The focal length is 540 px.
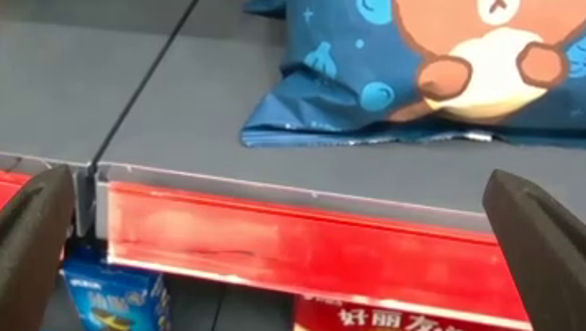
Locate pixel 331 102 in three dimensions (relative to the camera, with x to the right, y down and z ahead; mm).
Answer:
(18, -31, 274)

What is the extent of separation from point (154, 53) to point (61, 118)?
0.083 metres

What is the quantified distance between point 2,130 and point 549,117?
0.928 ft

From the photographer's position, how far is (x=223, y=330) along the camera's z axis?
2.093 feet

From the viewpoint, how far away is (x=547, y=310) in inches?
3.97

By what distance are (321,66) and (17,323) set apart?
207mm

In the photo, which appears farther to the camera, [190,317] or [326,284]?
[190,317]

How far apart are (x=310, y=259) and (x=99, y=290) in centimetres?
38.0

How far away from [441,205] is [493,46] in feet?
0.253

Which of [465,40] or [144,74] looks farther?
[144,74]

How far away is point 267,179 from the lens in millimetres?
266

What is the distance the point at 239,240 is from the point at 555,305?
0.550 feet

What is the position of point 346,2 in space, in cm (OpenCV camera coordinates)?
(2.4, -7.5, 25.5)

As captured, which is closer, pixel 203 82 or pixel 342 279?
pixel 342 279

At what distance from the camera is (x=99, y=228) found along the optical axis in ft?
0.848

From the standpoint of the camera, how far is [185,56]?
0.344 metres

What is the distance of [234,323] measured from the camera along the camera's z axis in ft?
2.114

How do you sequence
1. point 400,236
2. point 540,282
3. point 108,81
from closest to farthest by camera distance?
point 540,282
point 400,236
point 108,81

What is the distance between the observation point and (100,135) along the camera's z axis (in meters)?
0.280

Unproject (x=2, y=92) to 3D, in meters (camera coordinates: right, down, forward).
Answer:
(-0.170, -0.043, 0.301)

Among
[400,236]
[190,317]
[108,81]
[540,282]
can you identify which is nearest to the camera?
[540,282]

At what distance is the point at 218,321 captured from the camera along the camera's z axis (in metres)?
0.644

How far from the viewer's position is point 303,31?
27.3cm
